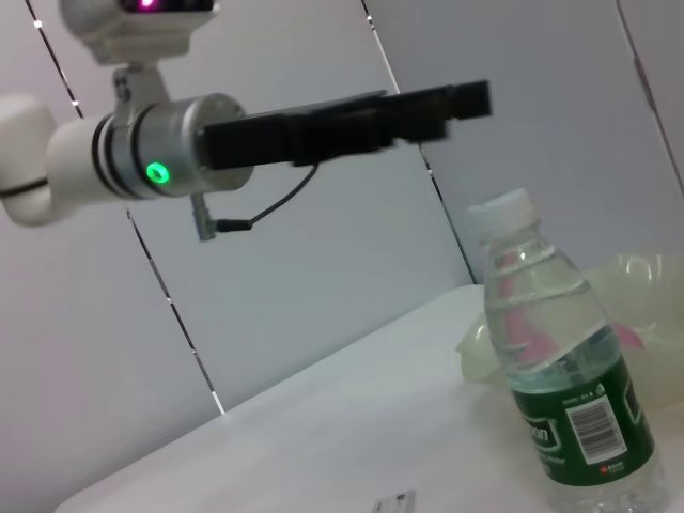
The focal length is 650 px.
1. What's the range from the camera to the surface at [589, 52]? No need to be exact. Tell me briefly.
Looks like 59 cm.
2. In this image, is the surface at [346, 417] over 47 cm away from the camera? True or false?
True.
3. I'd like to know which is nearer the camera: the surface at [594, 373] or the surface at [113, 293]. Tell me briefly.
The surface at [594, 373].
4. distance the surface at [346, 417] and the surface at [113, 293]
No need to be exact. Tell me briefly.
~34 cm
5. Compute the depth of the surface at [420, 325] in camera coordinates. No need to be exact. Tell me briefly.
Around 85 cm.
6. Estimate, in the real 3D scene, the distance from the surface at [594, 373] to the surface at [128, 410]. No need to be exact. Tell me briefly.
My estimate is 63 cm.
